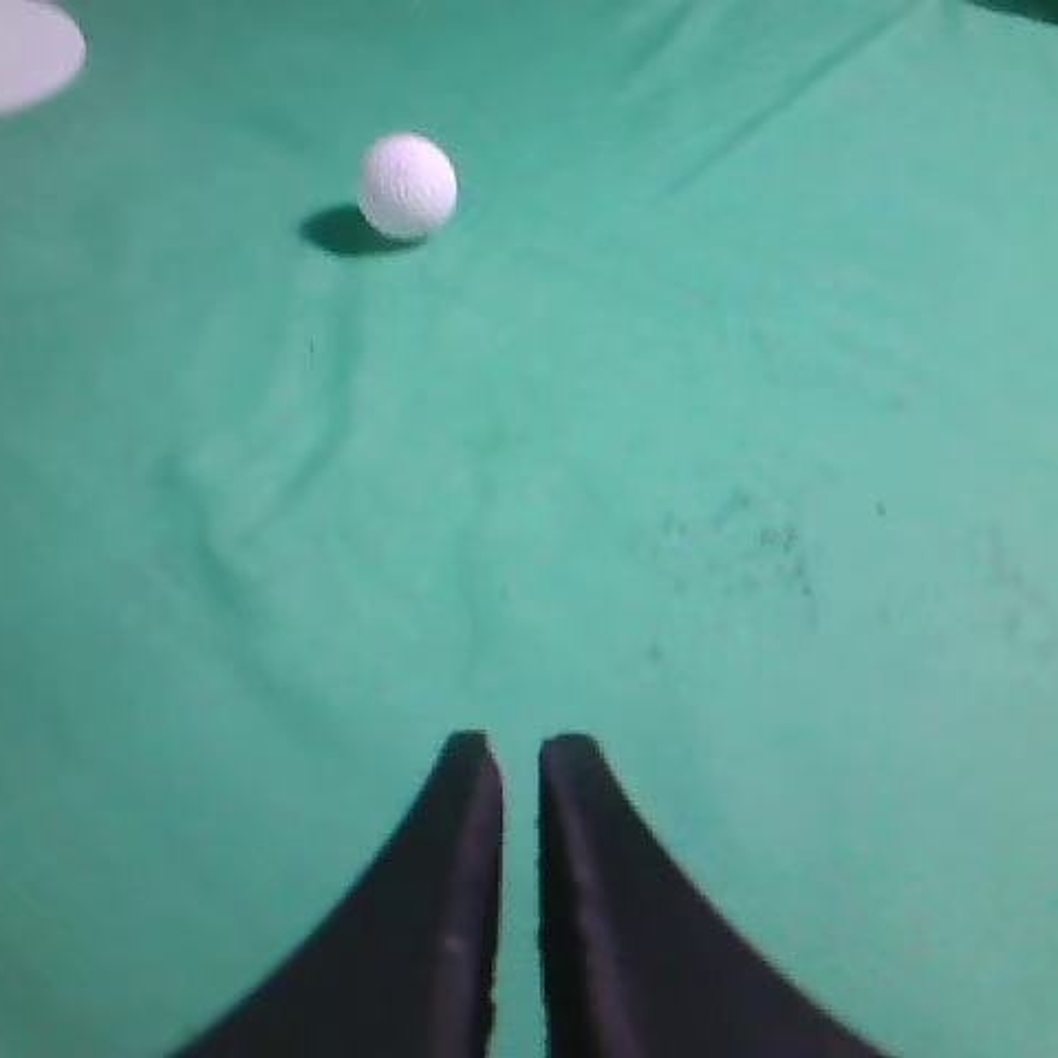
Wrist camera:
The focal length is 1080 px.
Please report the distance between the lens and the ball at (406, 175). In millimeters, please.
I'd estimate 422 mm.
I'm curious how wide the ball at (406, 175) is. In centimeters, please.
3.8 cm wide.
